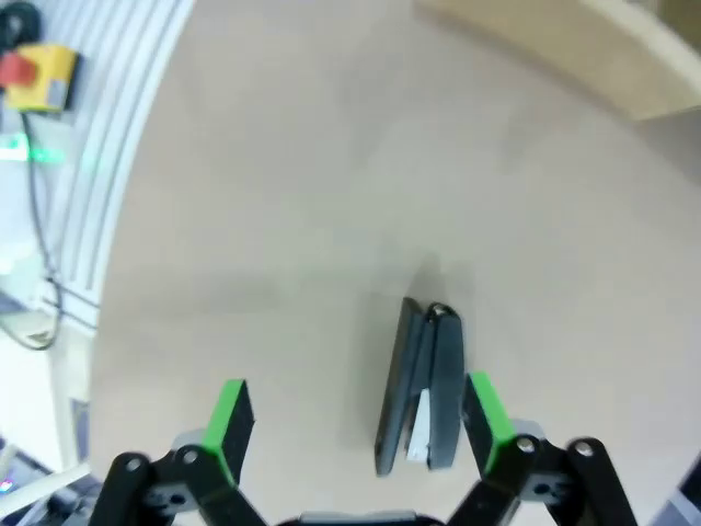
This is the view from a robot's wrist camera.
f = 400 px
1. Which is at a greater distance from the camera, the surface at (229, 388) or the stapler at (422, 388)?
the stapler at (422, 388)
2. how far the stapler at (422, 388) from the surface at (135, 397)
22.3cm
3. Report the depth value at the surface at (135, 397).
27.6cm
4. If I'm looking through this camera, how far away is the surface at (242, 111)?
23.4cm
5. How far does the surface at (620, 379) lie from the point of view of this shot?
25.7cm
